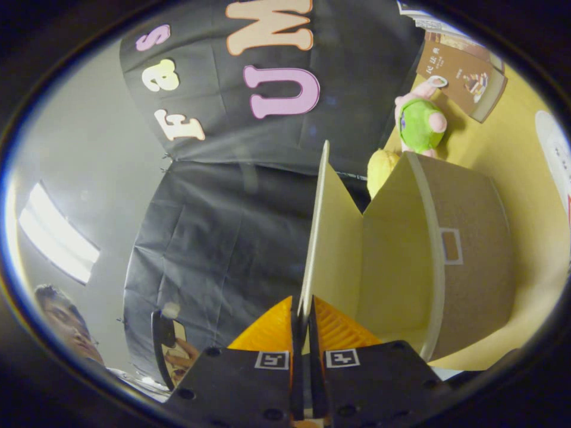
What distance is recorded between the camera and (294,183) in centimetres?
102.8

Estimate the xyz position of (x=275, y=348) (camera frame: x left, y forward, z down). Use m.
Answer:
(0.007, 0.071, 0.073)

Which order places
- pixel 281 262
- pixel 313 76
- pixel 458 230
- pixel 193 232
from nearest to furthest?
1. pixel 458 230
2. pixel 313 76
3. pixel 281 262
4. pixel 193 232

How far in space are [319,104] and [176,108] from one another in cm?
80.0

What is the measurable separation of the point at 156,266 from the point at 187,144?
88.5cm

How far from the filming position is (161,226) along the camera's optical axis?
98.2 centimetres

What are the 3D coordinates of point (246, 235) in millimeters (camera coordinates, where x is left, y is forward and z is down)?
(183, 893, 111)

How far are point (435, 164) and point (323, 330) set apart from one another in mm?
225

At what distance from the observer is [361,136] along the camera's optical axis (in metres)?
0.747

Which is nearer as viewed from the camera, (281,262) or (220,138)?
(281,262)

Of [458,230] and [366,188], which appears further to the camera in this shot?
[366,188]

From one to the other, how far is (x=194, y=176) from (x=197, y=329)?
101.3 centimetres

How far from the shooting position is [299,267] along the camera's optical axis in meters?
0.790

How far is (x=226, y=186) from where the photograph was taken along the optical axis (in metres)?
1.066

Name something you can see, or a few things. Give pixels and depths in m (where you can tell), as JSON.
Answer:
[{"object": "storage box", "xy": [469, 262]}, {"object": "plush toy", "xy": [421, 122], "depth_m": 0.258}]

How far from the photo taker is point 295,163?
1038 millimetres

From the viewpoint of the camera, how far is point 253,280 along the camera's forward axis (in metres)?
0.777

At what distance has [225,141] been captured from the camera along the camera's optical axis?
102.0cm
